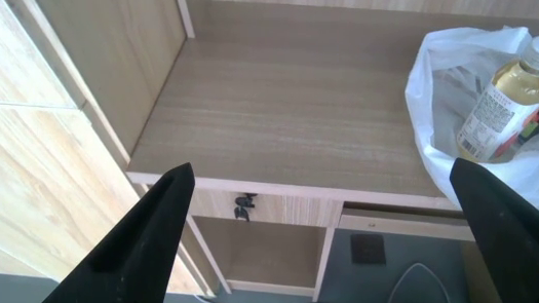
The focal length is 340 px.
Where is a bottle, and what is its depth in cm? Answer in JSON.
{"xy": [523, 84], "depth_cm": 38.3}
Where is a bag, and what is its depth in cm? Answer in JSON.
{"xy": [464, 53], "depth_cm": 52.3}
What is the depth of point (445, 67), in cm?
55.9
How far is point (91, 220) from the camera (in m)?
0.629
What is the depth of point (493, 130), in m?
0.434
